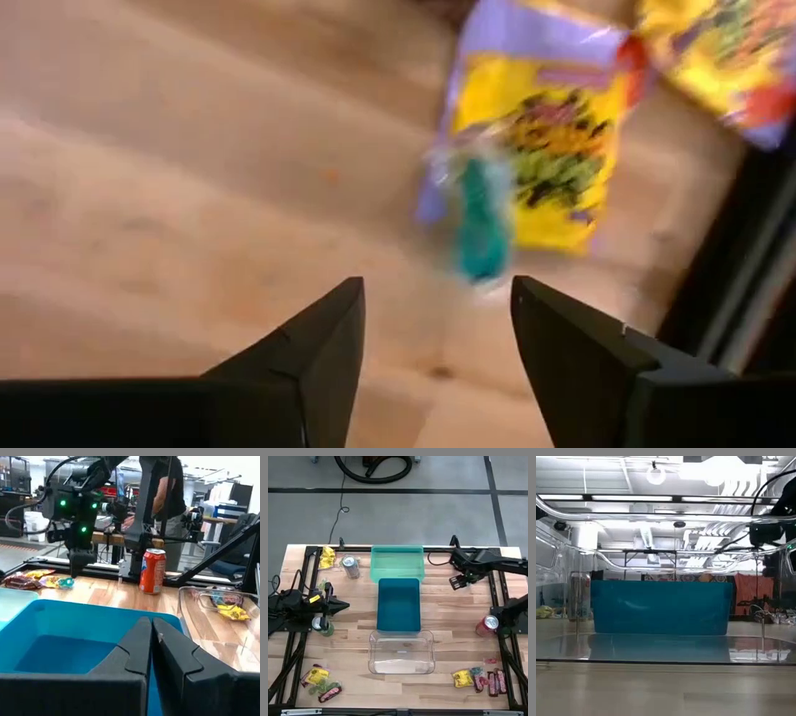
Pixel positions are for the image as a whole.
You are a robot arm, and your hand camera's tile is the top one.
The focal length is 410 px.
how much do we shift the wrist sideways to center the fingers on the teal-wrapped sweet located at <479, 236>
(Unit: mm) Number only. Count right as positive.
16
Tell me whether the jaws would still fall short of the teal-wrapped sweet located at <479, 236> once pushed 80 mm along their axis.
no
